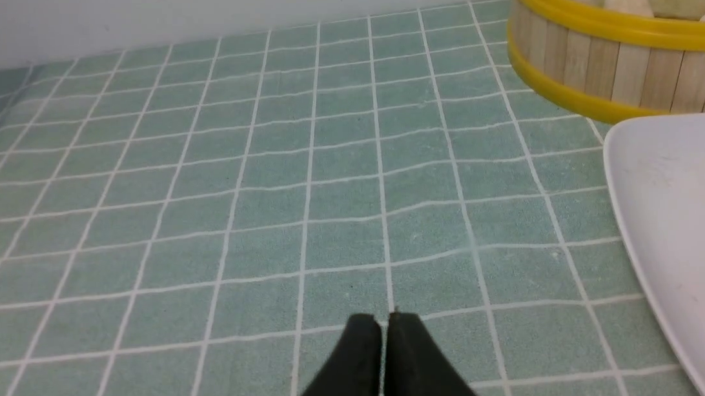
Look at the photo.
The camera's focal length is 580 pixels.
How far back from the lens is the spot at pixel <337, 83>? Answer: 19.2 inches.
Quick one: the spot at pixel <47, 224> or the spot at pixel <217, 105>, which is farther out from the camera? Answer: The spot at pixel <217, 105>.
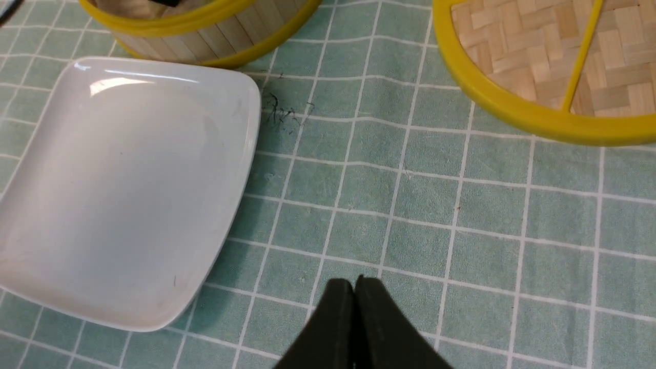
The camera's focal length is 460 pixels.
How far back from the lens is the spot at pixel <83, 237>? Answer: 17.0 inches.
Quick one: the spot at pixel <139, 233> or the spot at pixel <85, 81>, which is farther out from the camera? Answer: The spot at pixel <85, 81>.
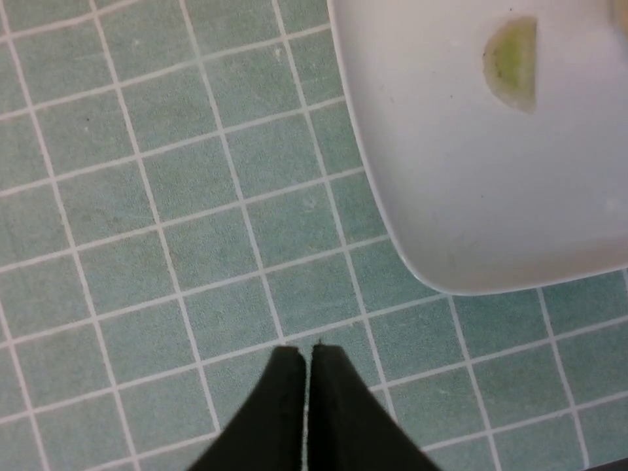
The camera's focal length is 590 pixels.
How far back from the lens is the spot at pixel <341, 207>? Answer: 12.9 inches.
